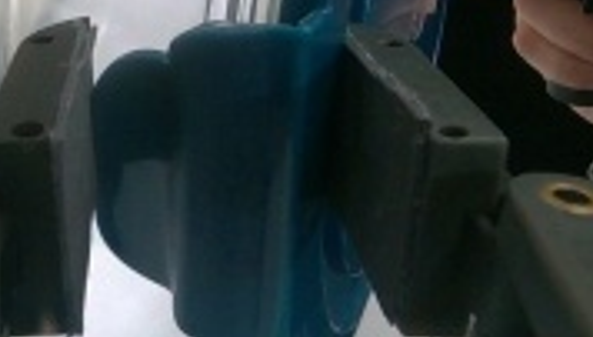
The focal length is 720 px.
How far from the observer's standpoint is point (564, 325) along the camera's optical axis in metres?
0.067

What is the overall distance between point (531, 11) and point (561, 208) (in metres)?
0.224

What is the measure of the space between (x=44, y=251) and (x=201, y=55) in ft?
0.118

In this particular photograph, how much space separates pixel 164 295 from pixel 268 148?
10.46 inches

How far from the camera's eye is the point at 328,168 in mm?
115

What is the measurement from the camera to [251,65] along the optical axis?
0.328 ft

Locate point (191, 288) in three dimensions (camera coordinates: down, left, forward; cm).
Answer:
(1.9, 1.7, 11.9)

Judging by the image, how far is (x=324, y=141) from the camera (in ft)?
0.365

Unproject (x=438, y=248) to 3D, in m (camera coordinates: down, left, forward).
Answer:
(0.009, -0.016, 0.089)

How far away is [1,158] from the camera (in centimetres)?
7.7

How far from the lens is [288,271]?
11.6cm

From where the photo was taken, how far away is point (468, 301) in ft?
0.298

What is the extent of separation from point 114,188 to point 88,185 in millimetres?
22

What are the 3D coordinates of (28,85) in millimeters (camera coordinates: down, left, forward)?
(-11, 35, 90)

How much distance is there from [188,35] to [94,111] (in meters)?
0.022

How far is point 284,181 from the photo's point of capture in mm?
107

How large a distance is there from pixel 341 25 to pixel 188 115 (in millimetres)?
28

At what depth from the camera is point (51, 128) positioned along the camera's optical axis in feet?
0.260
